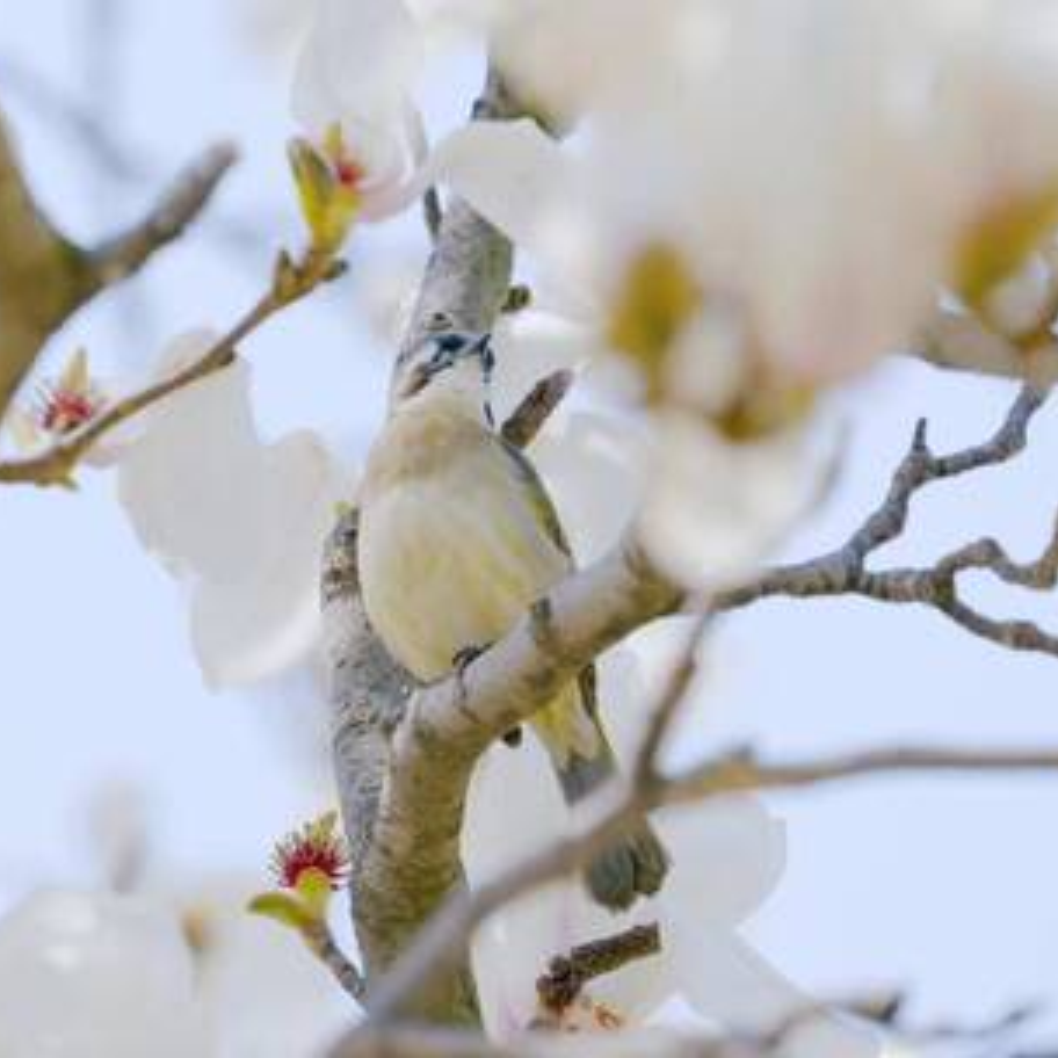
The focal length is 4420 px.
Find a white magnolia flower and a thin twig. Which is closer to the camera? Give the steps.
White magnolia flower: at (231, 520), depth ~ 136.6 cm
Thin twig: at (168, 384), depth ~ 119.3 cm
Compare the depths: 119.3 < 136.6
Closer to the camera: thin twig
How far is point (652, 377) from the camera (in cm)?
89.2
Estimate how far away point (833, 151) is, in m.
0.86
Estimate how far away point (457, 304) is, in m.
1.72
